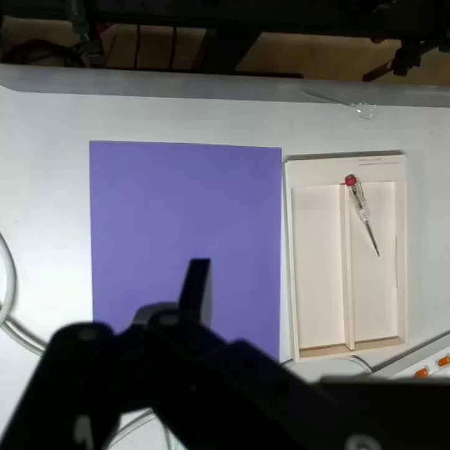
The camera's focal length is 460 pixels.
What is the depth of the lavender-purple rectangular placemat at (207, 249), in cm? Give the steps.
True size ≈ 25.5 cm
Endpoints: (92, 247), (279, 251)
Size in the image = √((279 - 92)² + (251 - 247)²) = 187 px
Distance = focal length · true size / size in the image = 460 · 25.5 / 187 = 62.7 cm
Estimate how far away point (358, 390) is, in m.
0.094
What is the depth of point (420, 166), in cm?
70.0
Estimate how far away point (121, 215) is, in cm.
60.3
